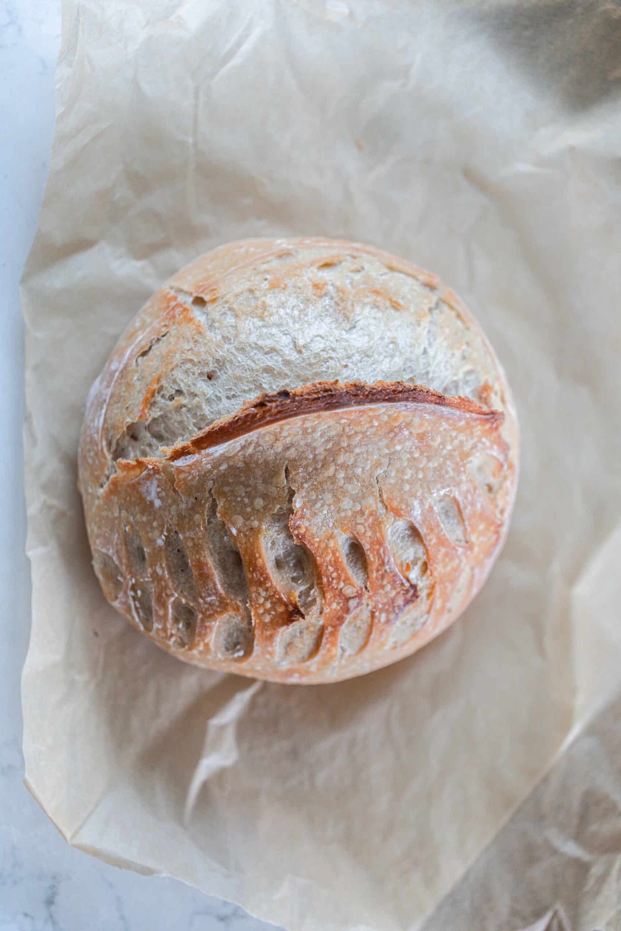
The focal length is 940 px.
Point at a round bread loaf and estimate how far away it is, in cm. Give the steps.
Pixel: (299, 462)
Edges: (180, 655), (414, 268)
Size in the image = sqrt((414 - 180)**2 + (655 - 268)**2) = 452 px
Real size ~ 21.5 cm
Depth = focal length * real size / size in the image = 940 * 21.5 / 452 = 44.7 cm
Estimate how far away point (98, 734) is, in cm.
50.8
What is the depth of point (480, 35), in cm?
52.9
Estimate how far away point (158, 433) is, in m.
0.454
